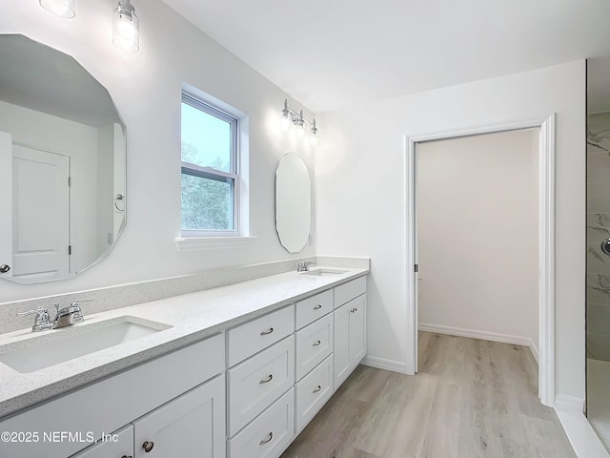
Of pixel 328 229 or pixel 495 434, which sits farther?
pixel 328 229

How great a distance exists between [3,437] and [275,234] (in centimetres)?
196

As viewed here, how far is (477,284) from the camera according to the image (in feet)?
11.6

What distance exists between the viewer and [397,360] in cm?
272

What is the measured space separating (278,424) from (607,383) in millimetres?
2699

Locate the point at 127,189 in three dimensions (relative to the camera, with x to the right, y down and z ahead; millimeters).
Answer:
(-842, -187, 1472)

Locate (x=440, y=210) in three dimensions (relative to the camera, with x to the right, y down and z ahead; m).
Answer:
(1.64, -0.22, 3.75)

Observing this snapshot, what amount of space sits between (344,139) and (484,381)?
2.39 meters

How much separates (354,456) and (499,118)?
8.15 feet

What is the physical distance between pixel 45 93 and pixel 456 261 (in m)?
3.82

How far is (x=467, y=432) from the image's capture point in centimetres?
188

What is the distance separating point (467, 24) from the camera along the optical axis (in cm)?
177

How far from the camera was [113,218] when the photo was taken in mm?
1412

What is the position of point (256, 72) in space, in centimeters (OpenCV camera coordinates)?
(-36, -116, 232)

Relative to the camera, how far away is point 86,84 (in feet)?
4.39

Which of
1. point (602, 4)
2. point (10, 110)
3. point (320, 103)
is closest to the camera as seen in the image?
point (10, 110)

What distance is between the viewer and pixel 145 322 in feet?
4.05

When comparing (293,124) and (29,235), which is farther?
(293,124)

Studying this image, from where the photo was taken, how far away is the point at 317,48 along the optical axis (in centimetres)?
201

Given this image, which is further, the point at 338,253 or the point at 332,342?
the point at 338,253

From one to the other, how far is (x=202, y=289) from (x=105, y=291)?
1.78 ft

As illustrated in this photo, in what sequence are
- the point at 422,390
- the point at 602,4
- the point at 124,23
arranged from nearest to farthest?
the point at 124,23 → the point at 602,4 → the point at 422,390

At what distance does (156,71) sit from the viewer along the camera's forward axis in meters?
1.62
